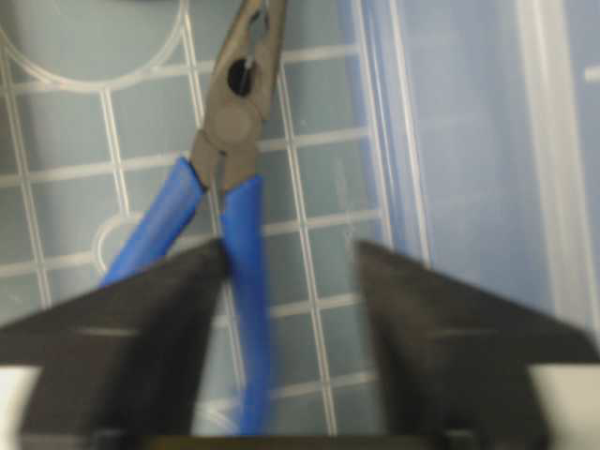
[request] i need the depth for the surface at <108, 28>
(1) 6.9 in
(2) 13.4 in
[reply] (1) 6.9 in
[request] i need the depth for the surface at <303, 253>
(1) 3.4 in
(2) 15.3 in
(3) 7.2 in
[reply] (3) 7.2 in
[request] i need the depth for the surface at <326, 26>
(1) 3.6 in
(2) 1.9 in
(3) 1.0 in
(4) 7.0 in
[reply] (4) 7.0 in
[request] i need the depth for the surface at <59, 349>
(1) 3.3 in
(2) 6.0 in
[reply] (1) 3.3 in
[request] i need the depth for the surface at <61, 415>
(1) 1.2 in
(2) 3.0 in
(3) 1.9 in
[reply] (2) 3.0 in
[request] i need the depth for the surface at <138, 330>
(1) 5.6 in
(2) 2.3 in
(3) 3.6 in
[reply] (3) 3.6 in
